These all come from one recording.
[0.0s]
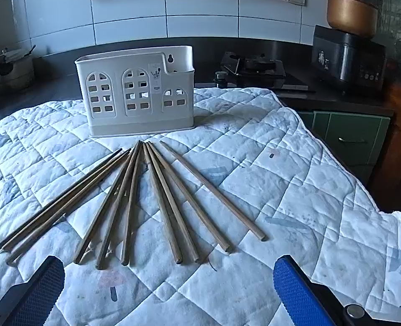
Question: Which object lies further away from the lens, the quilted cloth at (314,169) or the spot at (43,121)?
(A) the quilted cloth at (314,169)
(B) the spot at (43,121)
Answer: (B)

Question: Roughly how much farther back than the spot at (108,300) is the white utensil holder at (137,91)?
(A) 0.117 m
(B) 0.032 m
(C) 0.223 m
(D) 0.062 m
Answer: (C)

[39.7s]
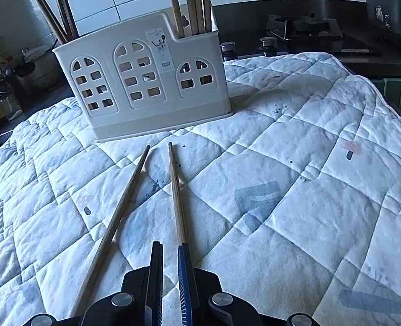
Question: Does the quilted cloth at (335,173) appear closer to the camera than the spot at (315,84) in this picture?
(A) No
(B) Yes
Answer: (B)

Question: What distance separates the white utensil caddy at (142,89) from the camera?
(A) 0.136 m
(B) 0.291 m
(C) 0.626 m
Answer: (B)

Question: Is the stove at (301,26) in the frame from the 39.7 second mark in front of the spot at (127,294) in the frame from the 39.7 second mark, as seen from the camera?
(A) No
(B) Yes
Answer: (A)

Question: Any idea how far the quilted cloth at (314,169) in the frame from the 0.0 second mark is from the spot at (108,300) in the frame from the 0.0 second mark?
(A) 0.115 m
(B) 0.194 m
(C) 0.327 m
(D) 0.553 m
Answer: (C)

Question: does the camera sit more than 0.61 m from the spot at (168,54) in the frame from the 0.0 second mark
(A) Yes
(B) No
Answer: (B)

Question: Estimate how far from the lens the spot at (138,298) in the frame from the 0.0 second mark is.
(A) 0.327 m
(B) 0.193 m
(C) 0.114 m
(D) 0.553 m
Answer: (B)

